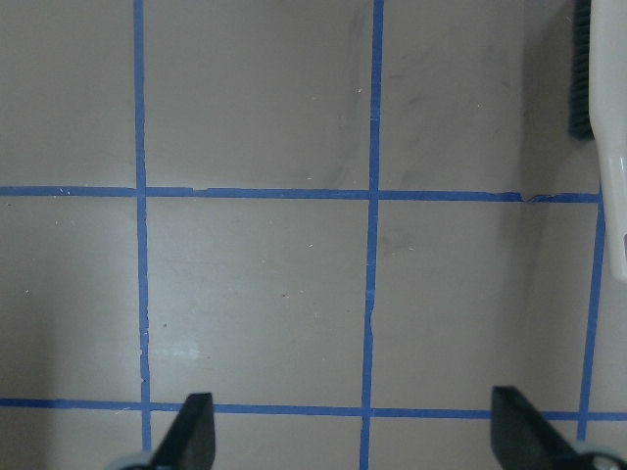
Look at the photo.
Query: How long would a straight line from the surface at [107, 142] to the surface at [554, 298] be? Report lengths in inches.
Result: 19.7 inches
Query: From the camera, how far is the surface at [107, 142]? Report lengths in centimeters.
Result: 47.4 centimeters
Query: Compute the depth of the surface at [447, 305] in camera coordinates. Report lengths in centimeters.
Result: 48.6 centimeters
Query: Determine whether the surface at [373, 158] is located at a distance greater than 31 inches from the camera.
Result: nope
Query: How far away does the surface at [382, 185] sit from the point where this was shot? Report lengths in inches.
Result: 18.6 inches
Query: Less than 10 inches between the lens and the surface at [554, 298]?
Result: nope
